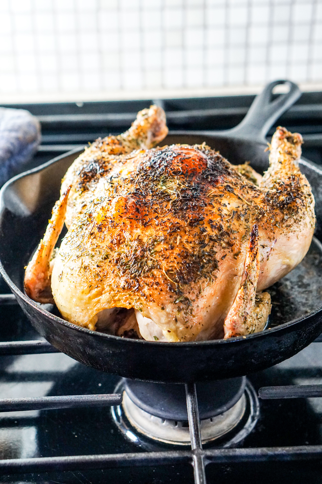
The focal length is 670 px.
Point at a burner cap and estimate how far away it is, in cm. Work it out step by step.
Position in the image: (177, 400)
Endpoints: (130, 398), (241, 396)
Span in the image = sqrt((241 - 130)**2 + (398 - 396)**2) = 111 px
Actual span ~ 9.0 cm
Distance from the camera = focal length * actual span / span in the image = 670 * 9.0 / 111 = 54.3 cm
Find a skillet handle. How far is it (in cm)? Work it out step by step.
Position in the image: (265, 112)
Endpoints: (239, 138), (293, 83)
Span in the image = sqrt((293 - 239)**2 + (138 - 83)**2) = 77 px
Actual span ~ 8.6 cm
Distance from the camera = focal length * actual span / span in the image = 670 * 8.6 / 77 = 74.8 cm
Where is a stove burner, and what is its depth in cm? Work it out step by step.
Position in the image: (172, 414)
Endpoints: (113, 413), (258, 410)
Span in the image = sqrt((258 - 113)**2 + (413 - 410)**2) = 145 px
Actual span ~ 11.7 cm
Distance from the camera = focal length * actual span / span in the image = 670 * 11.7 / 145 = 54.1 cm
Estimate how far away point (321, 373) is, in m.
0.585
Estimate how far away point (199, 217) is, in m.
0.501
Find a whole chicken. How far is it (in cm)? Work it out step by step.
Position in the image: (172, 236)
Endpoints: (29, 263), (312, 210)
Span in the image = sqrt((312 - 29)**2 + (263 - 210)**2) = 288 px
Actual span ~ 21.8 cm
Distance from the camera = focal length * actual span / span in the image = 670 * 21.8 / 288 = 50.7 cm
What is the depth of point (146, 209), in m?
0.505
